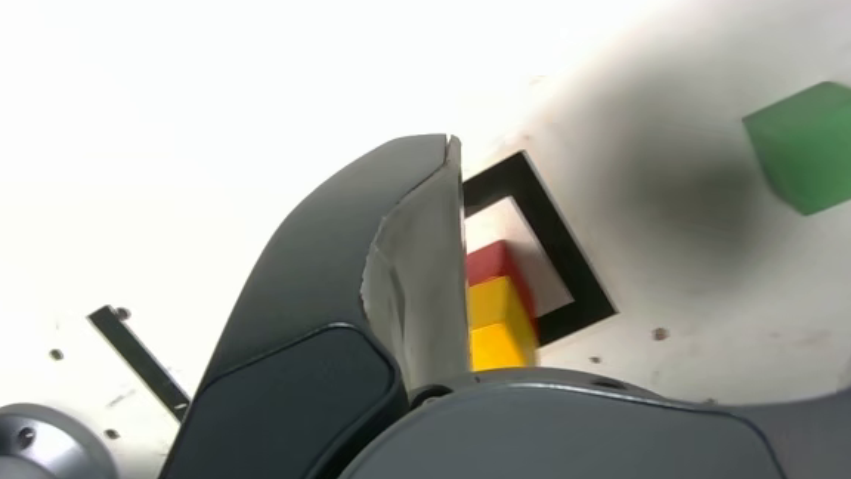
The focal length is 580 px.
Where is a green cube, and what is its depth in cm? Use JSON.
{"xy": [820, 141], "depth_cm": 23.2}
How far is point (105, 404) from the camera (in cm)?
38.2
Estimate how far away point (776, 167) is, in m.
0.254
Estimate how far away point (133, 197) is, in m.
0.326
